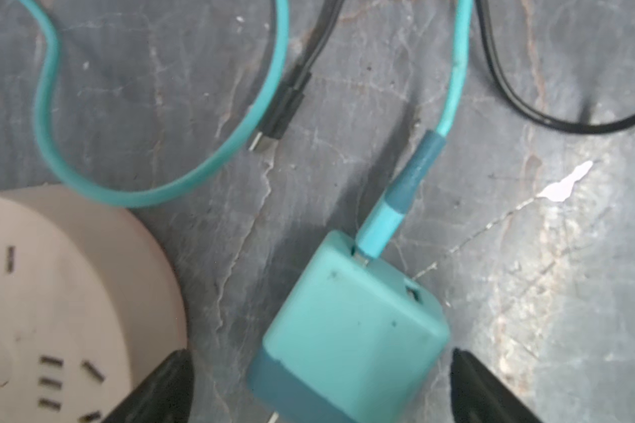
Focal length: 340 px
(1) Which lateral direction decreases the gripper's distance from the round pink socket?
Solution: left
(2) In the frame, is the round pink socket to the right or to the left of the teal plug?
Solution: left
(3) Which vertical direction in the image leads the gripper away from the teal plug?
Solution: down
